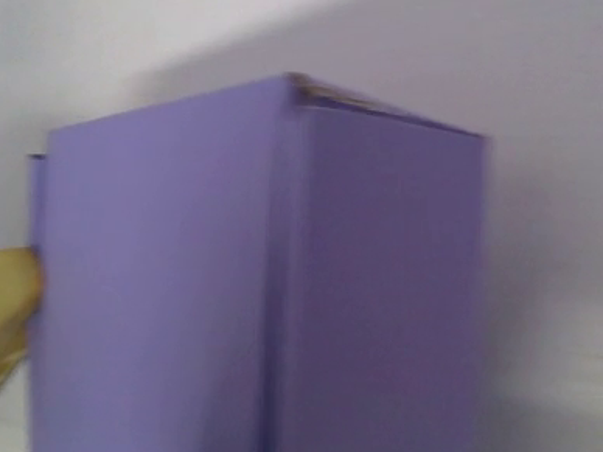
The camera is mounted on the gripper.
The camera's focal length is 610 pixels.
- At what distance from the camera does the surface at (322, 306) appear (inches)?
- I'd say 3.5 inches.
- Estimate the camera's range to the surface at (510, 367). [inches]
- 5.4 inches.
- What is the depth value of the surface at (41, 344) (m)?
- The surface at (41, 344) sits about 0.199 meters away.
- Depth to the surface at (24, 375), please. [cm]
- Looks like 29.7 centimeters.
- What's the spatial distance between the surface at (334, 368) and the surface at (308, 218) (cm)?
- ~2.3 centimeters
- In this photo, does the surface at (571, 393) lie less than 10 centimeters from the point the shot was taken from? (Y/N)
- N
